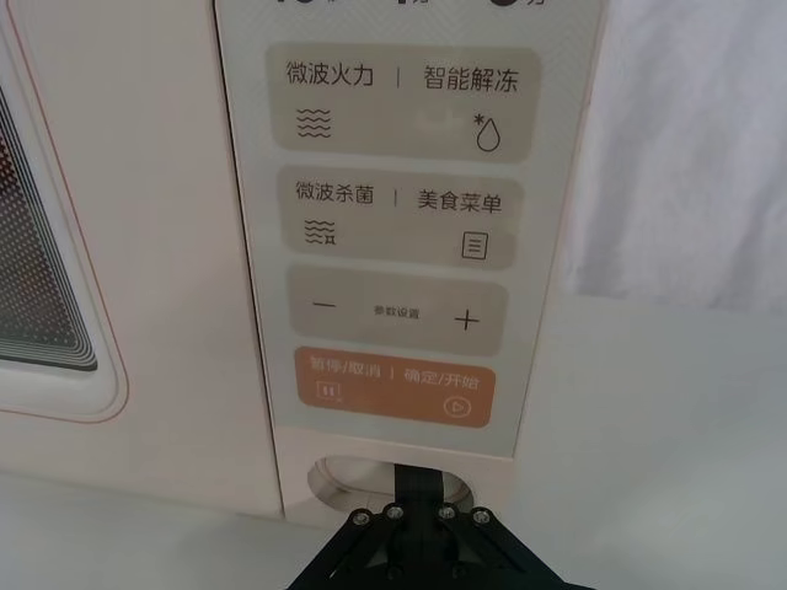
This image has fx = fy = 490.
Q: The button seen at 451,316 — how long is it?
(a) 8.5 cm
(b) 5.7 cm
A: b
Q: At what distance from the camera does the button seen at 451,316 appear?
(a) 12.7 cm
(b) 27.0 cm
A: a
